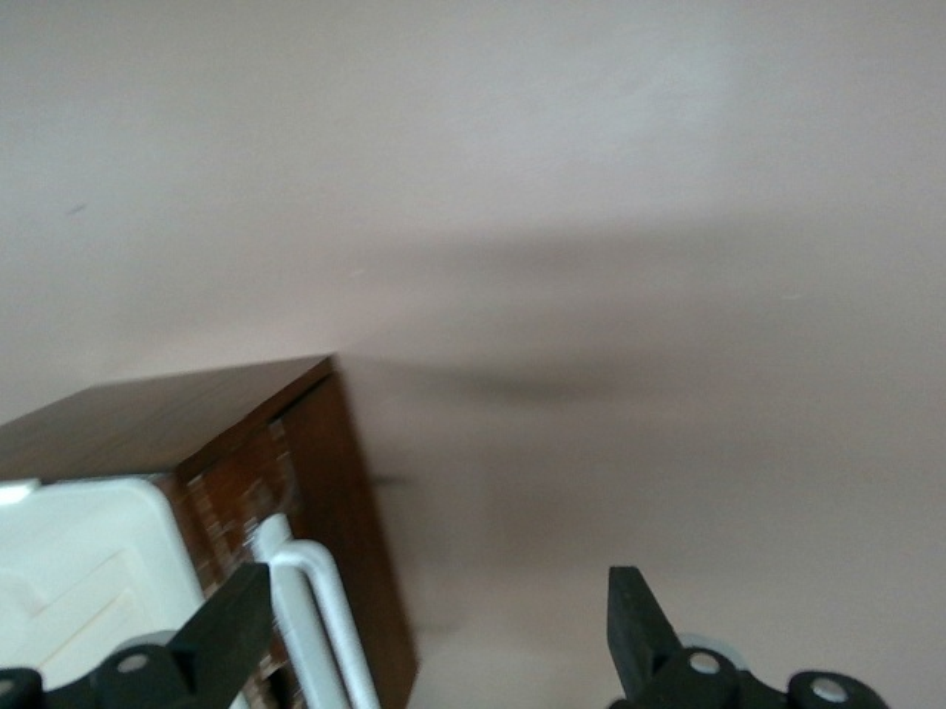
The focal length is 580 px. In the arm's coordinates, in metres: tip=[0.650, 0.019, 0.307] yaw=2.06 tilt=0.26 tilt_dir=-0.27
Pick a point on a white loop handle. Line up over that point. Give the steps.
White loop handle: pixel (318, 613)
Going straight down, the gripper lands at: (531, 293)
Gap right in the image ≈ -0.124 m
Gap up in the image ≈ -0.187 m
Image right, in the arm's axes = (cos(yaw), sin(yaw)) = (cos(2.06), sin(2.06)) = (-0.470, 0.883)
Image up, in the arm's axes = (-sin(yaw), cos(yaw)) = (-0.883, -0.470)
Move = gap right × image right + gap up × image up = -0.124 × (-0.470, 0.883) + (-0.187) × (-0.883, -0.470) = (0.223, -0.022) m
New position = tip + move = (0.650, 0.019) + (0.223, -0.022) = (0.873, -0.003) m
Length of the move = √(0.223² + (-0.022)²) = 0.224 m
Lined up already (within 0.02 m)? 0.224 ≥ 0.02, so no
